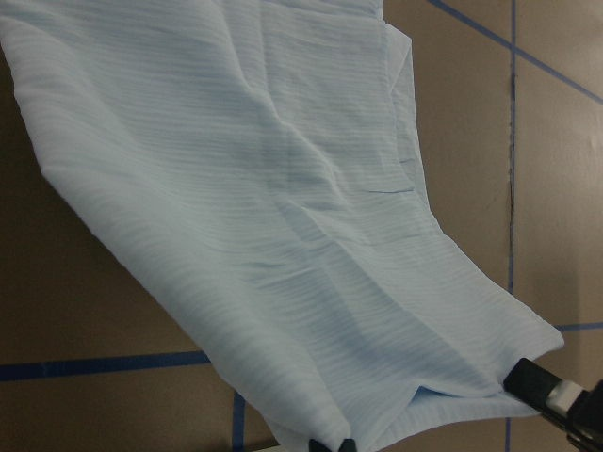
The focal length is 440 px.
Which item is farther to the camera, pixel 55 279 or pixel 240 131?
pixel 240 131

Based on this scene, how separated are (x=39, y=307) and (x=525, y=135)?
2.047 feet

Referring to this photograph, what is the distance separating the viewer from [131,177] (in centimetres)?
25.8

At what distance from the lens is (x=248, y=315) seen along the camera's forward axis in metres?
0.214

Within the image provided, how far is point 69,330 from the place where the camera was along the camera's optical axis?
0.283 meters

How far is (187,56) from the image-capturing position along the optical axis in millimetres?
328

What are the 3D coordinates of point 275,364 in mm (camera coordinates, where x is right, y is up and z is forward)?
(-12, -62, 198)

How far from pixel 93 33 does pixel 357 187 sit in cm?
24.8

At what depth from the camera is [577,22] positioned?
0.737 metres

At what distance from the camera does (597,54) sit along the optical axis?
0.780m

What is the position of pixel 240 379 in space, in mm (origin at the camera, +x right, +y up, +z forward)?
(-28, -68, 198)

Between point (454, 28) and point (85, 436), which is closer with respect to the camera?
point (85, 436)

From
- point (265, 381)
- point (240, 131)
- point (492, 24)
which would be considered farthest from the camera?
point (492, 24)

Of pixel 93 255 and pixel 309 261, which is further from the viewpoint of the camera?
pixel 309 261

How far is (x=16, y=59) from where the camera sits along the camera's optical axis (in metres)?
0.258

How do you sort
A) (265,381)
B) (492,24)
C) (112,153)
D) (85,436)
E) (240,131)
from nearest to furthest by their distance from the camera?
(265,381) → (112,153) → (85,436) → (240,131) → (492,24)

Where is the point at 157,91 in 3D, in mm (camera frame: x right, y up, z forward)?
(-104, 98, 315)

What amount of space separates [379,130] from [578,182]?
1.509 feet

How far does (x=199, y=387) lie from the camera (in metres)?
0.330

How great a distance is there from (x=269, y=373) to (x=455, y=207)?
1.294ft

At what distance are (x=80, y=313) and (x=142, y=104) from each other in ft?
0.484

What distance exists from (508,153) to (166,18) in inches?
18.62

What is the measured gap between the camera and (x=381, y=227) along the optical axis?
41.9 centimetres
